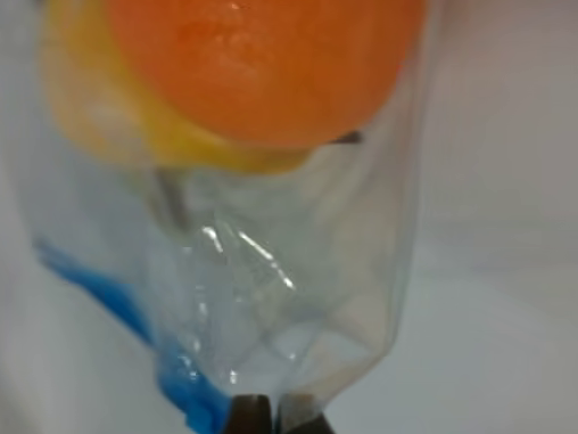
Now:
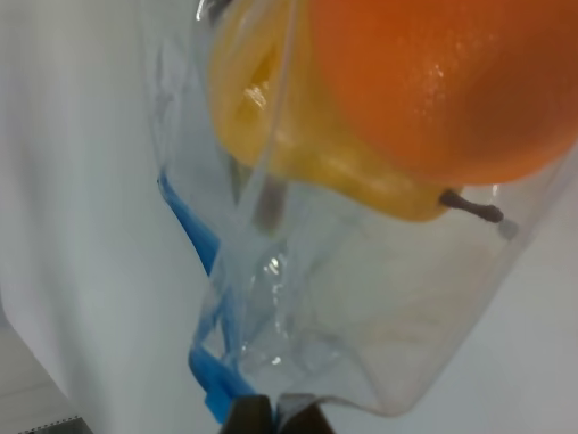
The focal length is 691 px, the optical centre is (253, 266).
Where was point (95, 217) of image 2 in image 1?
[5, 268]
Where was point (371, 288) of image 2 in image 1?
[213, 291]
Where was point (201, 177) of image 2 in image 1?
[77, 214]
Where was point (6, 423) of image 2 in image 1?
out of view
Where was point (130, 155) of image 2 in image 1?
[23, 204]
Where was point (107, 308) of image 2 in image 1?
[28, 354]
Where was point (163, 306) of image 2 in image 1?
[71, 343]
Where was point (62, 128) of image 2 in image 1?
out of view
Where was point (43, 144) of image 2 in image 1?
out of view
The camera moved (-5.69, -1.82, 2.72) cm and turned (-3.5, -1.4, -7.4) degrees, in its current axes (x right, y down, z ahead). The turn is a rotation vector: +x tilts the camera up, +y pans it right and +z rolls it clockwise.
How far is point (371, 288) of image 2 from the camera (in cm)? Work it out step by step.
Same point in image 1: (213, 291)
Lens distortion: small
Without the rotation = (213, 291) rotated by (3.5, 1.4, 7.4) degrees = (230, 245)
Shift in x = 230 − 371 = -141 px
Pixels from centre = 230 − 253 = -23 px
Depth = (focal length × move right − pixels from centre × move ahead) / shift = (691 × (-5.69) − (-23) × 2.72) / (-141) = (-3931.79 − (-62.56)) / (-141) = -3869.23 / (-141) = 27.4 cm
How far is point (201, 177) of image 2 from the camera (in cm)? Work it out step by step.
Same point in image 1: (77, 214)
Lens distortion: small
Without the rotation = (77, 214) rotated by (3.5, 1.4, 7.4) degrees = (104, 151)
Shift in x = 104 − 201 = -97 px
Pixels from centre = 104 − 253 = -149 px
Depth = (focal length × move right − pixels from centre × move ahead) / shift = (691 × (-5.69) − (-149) × 2.72) / (-97) = (-3931.79 − (-405.28)) / (-97) = -3526.51 / (-97) = 36.4 cm
